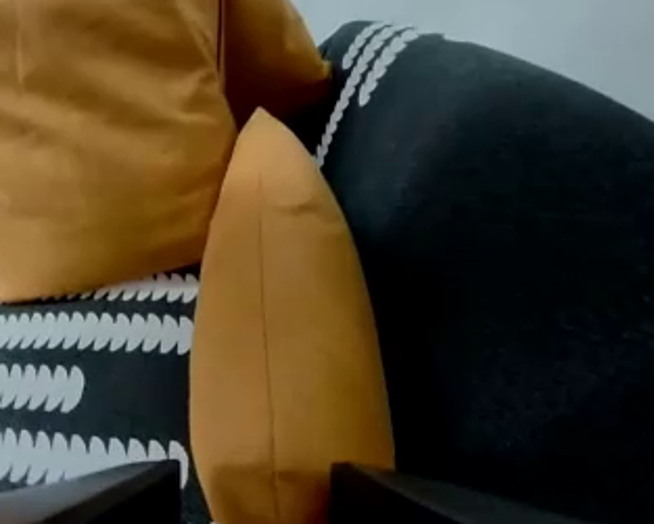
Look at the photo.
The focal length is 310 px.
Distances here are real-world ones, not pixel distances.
[request] Let me check the distance from the spot at (x=49, y=284) to the spot at (x=508, y=239). A rough figure will do. Reply in plain English.
[reply] Taking depth into account, the spot at (x=49, y=284) and the spot at (x=508, y=239) are 0.38 metres apart.
[request] Point to a big cushion, then give the depth in m. If it isn't there, say "unknown".
[reply] (x=67, y=59), 0.17 metres
[request] Please report the distance between the lens and the spot at (x=218, y=165). A rough figure will do. Reply in plain English.
[reply] Looking through the camera, the spot at (x=218, y=165) is about 0.29 metres away.
